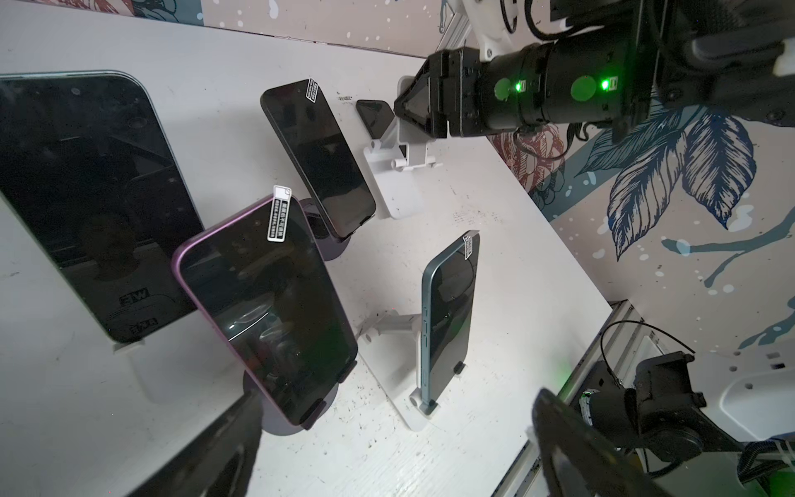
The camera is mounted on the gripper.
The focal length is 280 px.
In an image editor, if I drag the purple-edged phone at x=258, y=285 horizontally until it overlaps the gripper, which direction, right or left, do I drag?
Right

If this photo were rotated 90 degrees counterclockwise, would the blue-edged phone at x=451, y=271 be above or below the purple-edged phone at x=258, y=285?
Above

